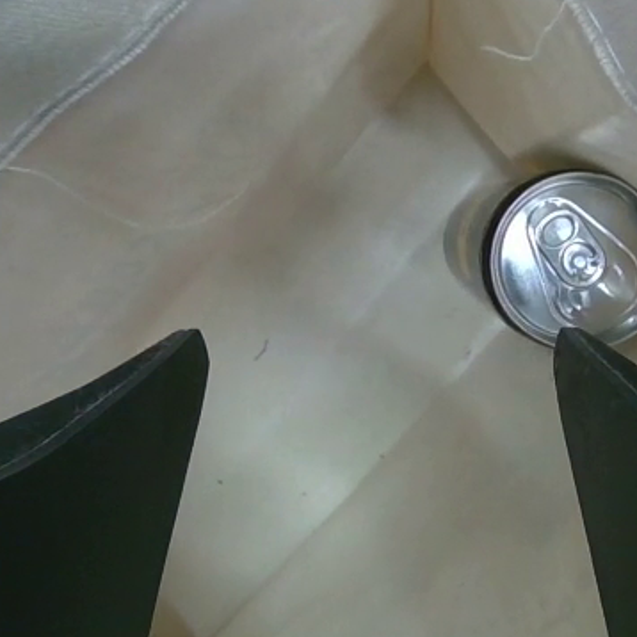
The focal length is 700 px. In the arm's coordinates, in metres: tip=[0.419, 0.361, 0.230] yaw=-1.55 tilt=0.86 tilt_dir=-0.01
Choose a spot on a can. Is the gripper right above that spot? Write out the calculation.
Can: at (564, 248)
Spot straight below the gripper: (380, 286)
Error right in the image: about 0.056 m
Error up in the image: about 0.019 m
Image right, in the arm's axes = (cos(yaw), sin(yaw)) = (cos(-1.55), sin(-1.55)) = (0.021, -1.000)
Image up, in the arm's axes = (-sin(yaw), cos(yaw)) = (1.000, 0.021)
Move = error right * image right + error up * image up = 0.056 * (0.021, -1.000) + 0.019 * (1.000, 0.021) = (0.020, -0.056) m
Goal = tip + move = (0.419, 0.361) + (0.020, -0.056) = (0.439, 0.305) m
Length of the move = sqrt(0.020^2 + (-0.056)^2) = 0.059 m
Lined up (within 0.02 m)? 0.059 >= 0.02, so no
